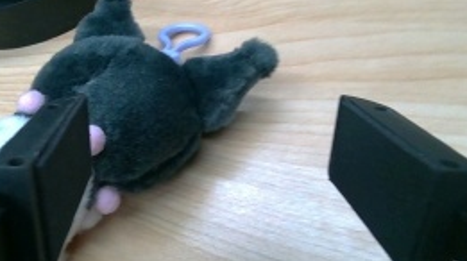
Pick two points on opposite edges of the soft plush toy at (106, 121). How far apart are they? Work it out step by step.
Physical size ≈ 6.2 cm
Endpoints: (59, 52), (151, 185)
Size in pixels = sqrt((151 - 59)^2 + (185 - 52)^2) = 162 px
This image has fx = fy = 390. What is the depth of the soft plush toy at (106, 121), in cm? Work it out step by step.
Depth = focal length * physical size / size in pixels = 390 * 6.2 / 162 = 14.9 cm
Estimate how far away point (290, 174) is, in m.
0.150
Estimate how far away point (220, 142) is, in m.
0.167
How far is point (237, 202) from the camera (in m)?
0.148
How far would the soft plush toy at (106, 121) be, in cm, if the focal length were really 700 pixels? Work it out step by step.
Depth = focal length * physical size / size in pixels = 700 * 6.2 / 162 = 26.8 cm
